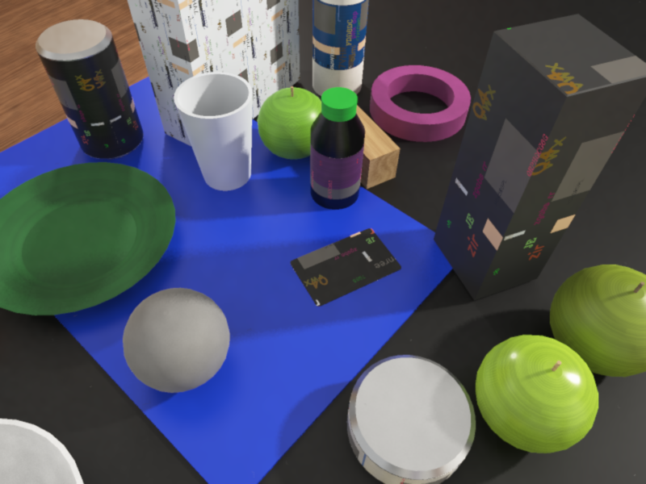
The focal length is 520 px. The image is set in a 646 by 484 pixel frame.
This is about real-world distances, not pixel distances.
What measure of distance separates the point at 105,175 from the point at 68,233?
0.070m

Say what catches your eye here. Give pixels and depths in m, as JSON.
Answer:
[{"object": "card", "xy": [344, 266], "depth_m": 0.458}, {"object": "cup", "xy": [219, 133], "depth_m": 0.450}, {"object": "bottle", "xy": [337, 150], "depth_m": 0.443}]

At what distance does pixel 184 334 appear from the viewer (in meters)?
0.338

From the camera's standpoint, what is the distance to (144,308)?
0.349 m

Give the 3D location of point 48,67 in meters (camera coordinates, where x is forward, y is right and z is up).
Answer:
(0.459, -0.244, 0.155)

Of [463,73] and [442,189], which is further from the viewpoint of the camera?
[463,73]

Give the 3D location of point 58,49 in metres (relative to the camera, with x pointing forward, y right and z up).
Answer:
(0.450, -0.230, 0.168)

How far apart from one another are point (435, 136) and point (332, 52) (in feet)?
0.483

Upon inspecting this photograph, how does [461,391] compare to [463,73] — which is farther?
[463,73]

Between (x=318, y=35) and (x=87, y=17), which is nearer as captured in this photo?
(x=318, y=35)

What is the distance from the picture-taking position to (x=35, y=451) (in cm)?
33.1

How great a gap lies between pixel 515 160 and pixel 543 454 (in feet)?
0.677

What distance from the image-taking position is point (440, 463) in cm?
32.5

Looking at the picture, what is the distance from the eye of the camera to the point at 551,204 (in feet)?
1.188

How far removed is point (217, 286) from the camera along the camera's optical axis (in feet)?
1.456

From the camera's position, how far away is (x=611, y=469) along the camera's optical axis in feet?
1.172

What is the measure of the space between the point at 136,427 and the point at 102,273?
0.141 m

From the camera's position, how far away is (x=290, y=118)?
49.4cm
